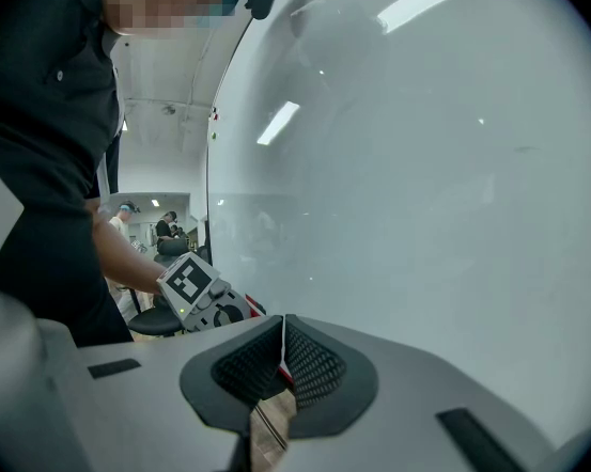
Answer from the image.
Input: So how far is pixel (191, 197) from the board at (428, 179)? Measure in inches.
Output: Approximately 155.0 inches
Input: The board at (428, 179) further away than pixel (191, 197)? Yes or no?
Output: No
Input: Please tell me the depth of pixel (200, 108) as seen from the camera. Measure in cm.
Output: Approximately 183.7 centimetres
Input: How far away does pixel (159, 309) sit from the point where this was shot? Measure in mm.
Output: Approximately 1252 millimetres
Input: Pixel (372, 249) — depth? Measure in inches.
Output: Approximately 4.1 inches
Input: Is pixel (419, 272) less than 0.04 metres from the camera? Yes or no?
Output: No
